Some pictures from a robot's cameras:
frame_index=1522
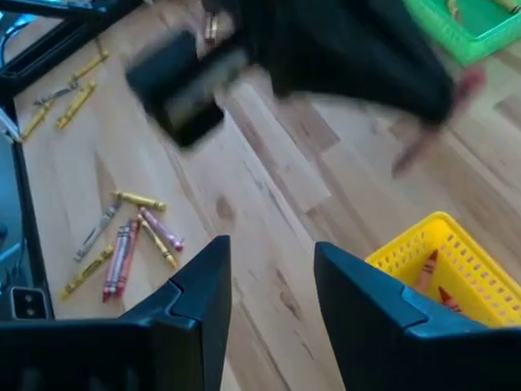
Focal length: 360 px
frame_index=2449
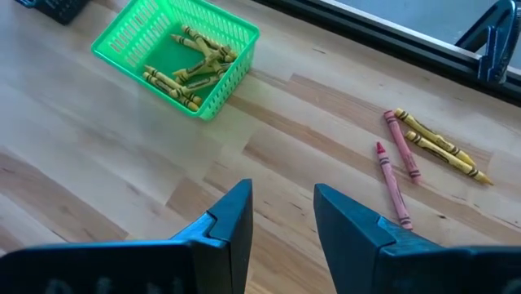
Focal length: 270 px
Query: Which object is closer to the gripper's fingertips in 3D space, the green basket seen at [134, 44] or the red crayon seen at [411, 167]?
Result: the red crayon
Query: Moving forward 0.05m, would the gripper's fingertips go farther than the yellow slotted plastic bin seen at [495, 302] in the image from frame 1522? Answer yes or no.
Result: no
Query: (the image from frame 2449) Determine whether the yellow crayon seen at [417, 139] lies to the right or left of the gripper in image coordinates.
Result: right
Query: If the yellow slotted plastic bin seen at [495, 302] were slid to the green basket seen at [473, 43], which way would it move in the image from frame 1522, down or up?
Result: up
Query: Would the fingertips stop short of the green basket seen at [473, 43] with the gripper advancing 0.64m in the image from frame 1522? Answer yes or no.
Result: no
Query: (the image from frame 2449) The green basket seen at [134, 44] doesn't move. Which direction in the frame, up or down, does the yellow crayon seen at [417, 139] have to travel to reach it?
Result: up
